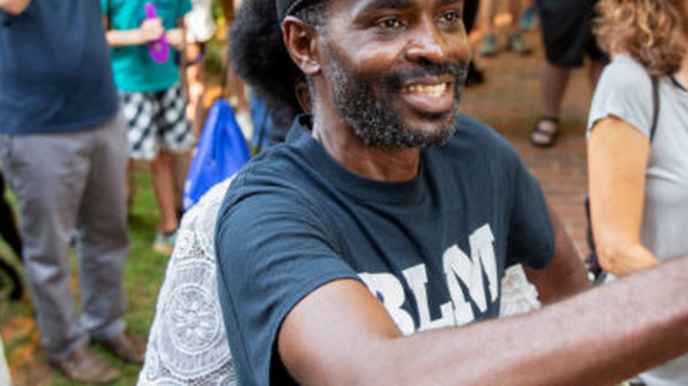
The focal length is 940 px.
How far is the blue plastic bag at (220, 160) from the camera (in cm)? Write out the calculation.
Edges: (224, 98), (187, 210)
Actual size ≈ 31.5 cm
Apparent size = sqrt((224 - 187)^2 + (210 - 98)^2) = 118 px
Depth = focal length * actual size / apparent size = 940 * 31.5 / 118 = 250.9 cm
